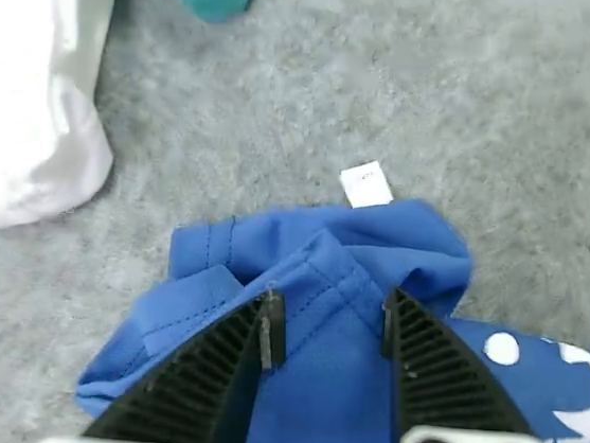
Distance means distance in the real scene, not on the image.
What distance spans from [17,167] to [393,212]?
111 mm

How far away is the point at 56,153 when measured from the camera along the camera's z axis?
0.138 m

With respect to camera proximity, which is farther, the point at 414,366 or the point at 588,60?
the point at 588,60

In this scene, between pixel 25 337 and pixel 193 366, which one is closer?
pixel 193 366

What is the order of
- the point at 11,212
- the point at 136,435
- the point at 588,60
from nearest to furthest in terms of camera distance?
the point at 136,435 → the point at 11,212 → the point at 588,60

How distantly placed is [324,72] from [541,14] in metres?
0.079

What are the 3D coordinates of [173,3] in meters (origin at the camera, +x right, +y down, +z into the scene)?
(-0.040, -0.071, 0.158)

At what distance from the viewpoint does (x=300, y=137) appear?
165 mm

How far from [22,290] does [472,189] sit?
16.0 centimetres

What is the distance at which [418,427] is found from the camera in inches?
3.17

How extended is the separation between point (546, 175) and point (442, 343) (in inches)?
3.98

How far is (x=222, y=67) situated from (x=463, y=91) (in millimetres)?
83

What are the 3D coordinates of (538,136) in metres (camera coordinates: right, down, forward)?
(0.087, -0.031, 0.173)

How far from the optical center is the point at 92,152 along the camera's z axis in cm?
15.0

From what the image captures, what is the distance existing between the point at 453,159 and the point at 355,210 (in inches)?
1.81

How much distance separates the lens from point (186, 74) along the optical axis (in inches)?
6.32

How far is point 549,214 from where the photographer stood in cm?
17.7

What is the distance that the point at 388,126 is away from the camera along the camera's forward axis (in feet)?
0.550

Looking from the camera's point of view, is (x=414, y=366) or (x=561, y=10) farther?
(x=561, y=10)

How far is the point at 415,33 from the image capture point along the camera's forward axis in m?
0.165

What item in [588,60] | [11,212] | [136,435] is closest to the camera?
[136,435]

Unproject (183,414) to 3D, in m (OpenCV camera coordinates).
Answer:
(-0.020, 0.034, 0.086)

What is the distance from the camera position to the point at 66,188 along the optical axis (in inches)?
5.91
